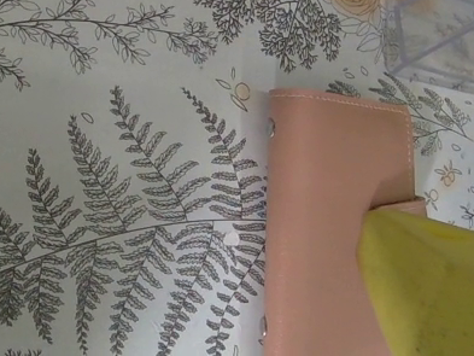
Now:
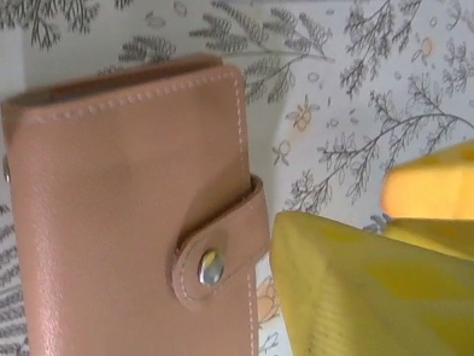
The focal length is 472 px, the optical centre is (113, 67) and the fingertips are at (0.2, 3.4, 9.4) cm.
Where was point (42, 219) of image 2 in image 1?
[298, 153]
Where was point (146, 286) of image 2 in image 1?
[349, 227]
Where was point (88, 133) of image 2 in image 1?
[325, 112]
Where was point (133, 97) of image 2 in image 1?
[348, 101]
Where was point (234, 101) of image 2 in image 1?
[405, 130]
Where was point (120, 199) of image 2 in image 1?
[339, 161]
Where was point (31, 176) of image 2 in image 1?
[293, 127]
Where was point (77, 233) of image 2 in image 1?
[314, 172]
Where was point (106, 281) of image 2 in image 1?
[327, 212]
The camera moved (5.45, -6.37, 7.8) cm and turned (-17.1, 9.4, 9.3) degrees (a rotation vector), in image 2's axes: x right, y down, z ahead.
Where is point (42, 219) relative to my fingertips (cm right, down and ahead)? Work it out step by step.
Match in image 1: (298, 153)
Lens distortion: small
With the camera's turn undone = (298, 153) rotated by (17.1, -9.4, -9.3) degrees = (213, -13)
Shift in y = -13 - 219 = -232 px
Pixels from centre = -13 - 67 = -80 px
Depth = (focal length · move down - pixels from centre · move ahead) / shift = (472 · (-6.37) - (-80) · 7.8) / (-232) = (-3006.64 - (-624)) / (-232) = -2382.64 / (-232) = 10.3 cm
Right of the camera = (x - centre x) · depth / focal length = (42 - 113) · 10.3 / 472 = -1.5 cm
Down from the camera = (y - centre y) · depth / focal length = (219 - 67) · 10.3 / 472 = 3.3 cm
Offset = (right, down, depth) - fingertips = (-1.5, 3.3, 10.3) - (0.2, 3.4, 9.4) = (-1.7, -0.1, 0.9) cm
Is that point where the fingertips would close? maybe
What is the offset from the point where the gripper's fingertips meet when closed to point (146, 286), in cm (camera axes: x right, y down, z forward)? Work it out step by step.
Match in image 1: (349, 227)
Lens distortion: small
With the camera's turn undone = (349, 227) rotated by (17.1, -9.4, -9.3) degrees = (261, 46)
Shift in y = 46 - 286 = -240 px
Pixels from centre = 46 - 67 = -21 px
Depth = (focal length · move down - pixels from centre · move ahead) / shift = (472 · (-6.37) - (-21) · 7.8) / (-240) = (-3006.64 - (-163.8)) / (-240) = -2842.84 / (-240) = 11.8 cm
Right of the camera = (x - centre x) · depth / focal length = (146 - 113) · 11.8 / 472 = 0.8 cm
Down from the camera = (y - centre y) · depth / focal length = (286 - 67) · 11.8 / 472 = 5.5 cm
Offset = (right, down, depth) - fingertips = (0.8, 5.5, 11.8) - (0.2, 3.4, 9.4) = (0.6, 2.1, 2.4) cm
Is that point where the fingertips would close? no
